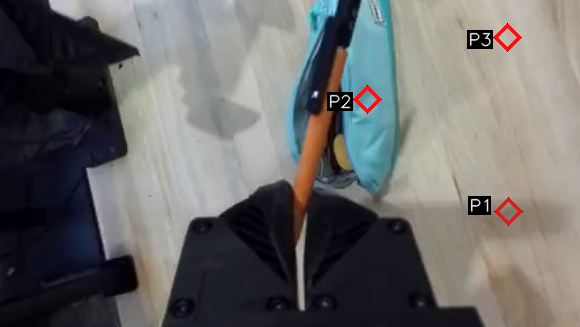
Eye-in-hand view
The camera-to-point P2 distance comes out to 36 centimeters.
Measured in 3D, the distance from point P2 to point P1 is 19 centimeters.
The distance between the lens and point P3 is 40 centimeters.
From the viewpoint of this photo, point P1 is 39 centimeters away.
